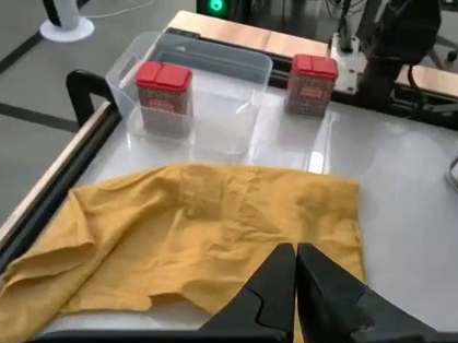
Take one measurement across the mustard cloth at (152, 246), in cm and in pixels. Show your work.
Physical size ≈ 38.5 cm
Opposite edges: (0, 278), (358, 205)
Apparent size = √((358 − 0)² + (278 − 205)²) = 365 px
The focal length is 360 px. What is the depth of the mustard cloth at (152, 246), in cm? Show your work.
Distance from the camera = focal length × physical size ÷ apparent size = 360 × 38.5 ÷ 365 = 38.0 cm
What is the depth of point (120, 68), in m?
0.455
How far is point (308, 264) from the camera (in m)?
0.087
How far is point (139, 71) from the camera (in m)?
0.443
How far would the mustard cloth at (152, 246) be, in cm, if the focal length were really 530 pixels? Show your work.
Distance from the camera = focal length × physical size ÷ apparent size = 530 × 38.5 ÷ 365 = 55.9 cm
